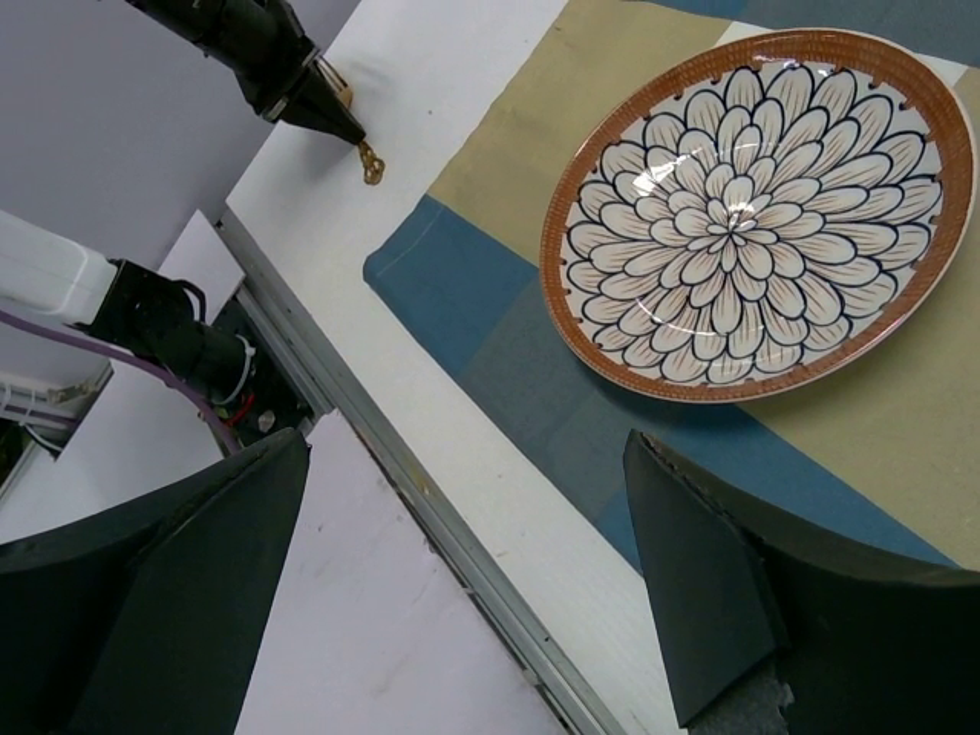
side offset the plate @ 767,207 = right by 151 millimetres
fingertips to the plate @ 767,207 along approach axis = 187 millimetres
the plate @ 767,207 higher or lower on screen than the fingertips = higher
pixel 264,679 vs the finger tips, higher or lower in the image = lower
